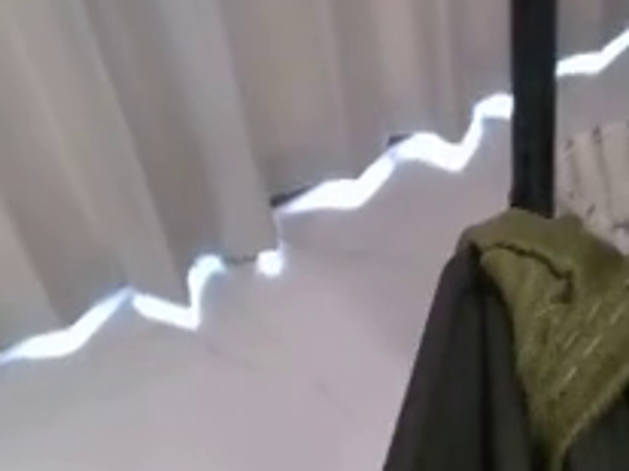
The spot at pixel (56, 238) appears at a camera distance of 1.53 metres.
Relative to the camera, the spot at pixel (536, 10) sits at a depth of 0.81 metres.
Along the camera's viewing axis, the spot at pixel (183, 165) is 1.56 metres out.
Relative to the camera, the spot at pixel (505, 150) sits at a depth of 1.86 metres.
